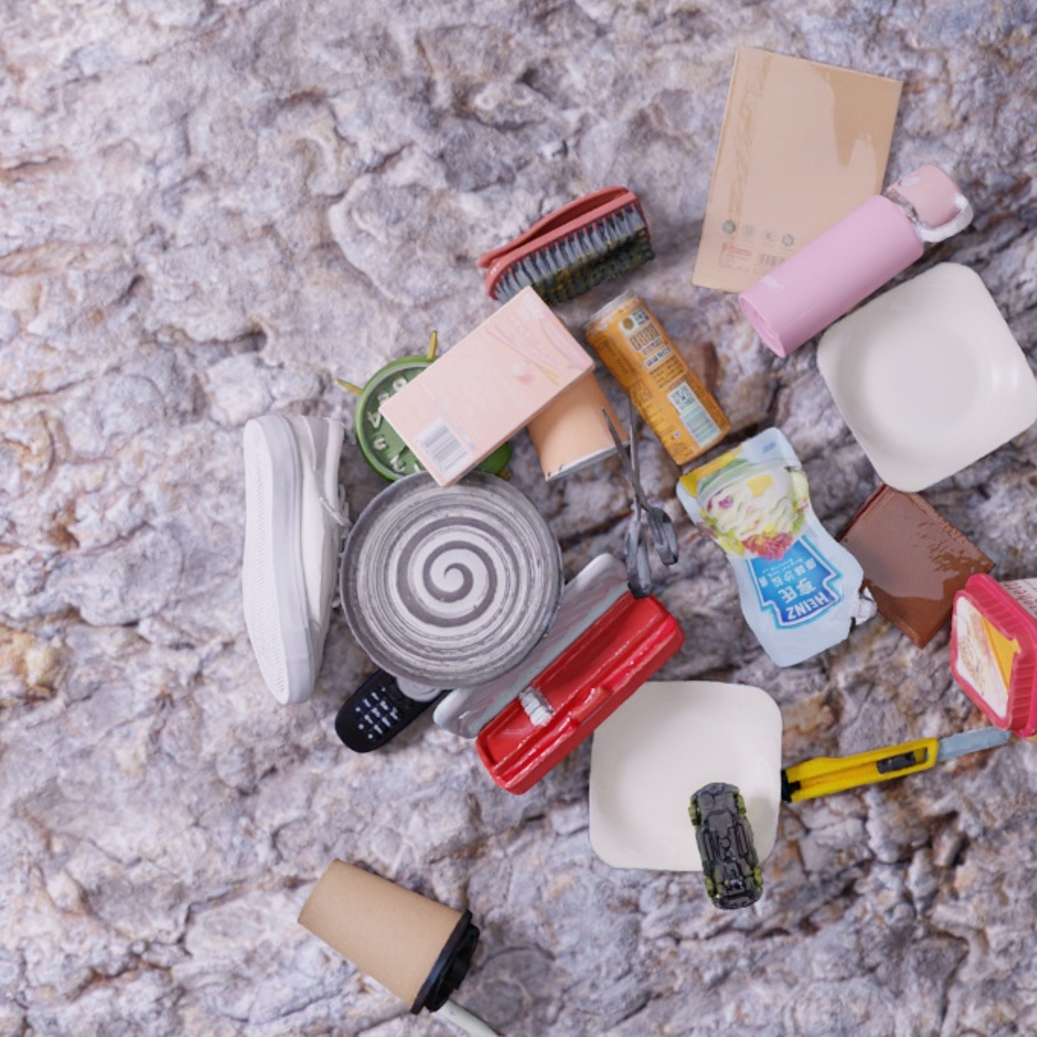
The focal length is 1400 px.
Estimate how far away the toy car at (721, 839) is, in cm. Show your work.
Edges: (713, 782), (740, 908)
Real size parallel to the image plane ≈ 10.8 cm
Size in pixels = √((740 - 713)² + (908 - 782)²) = 129 px
Depth = focal length · real size / size in pixels = 1400 · 10.8 / 129 = 117.2 cm
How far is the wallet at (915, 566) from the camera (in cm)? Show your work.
Edges: (846, 526), (948, 617)
Real size parallel to the image plane ≈ 11.9 cm
Size in pixels = √((948 - 846)² + (617 - 526)²) = 137 px
Depth = focal length · real size / size in pixels = 1400 · 11.9 / 137 = 121.6 cm
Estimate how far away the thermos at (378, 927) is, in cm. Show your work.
Edges: (314, 887), (465, 977)
Real size parallel to the image plane ≈ 14.6 cm
Size in pixels = √((465 - 314)² + (977 - 887)²) = 176 px
Depth = focal length · real size / size in pixels = 1400 · 14.6 / 176 = 116.1 cm
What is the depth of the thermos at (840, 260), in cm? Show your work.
Edges: (754, 330), (957, 185)
Real size parallel to the image plane ≈ 20.7 cm
Size in pixels = √((957 - 754)² + (330 - 185)²) = 249 px
Depth = focal length · real size / size in pixels = 1400 · 20.7 / 249 = 116.4 cm
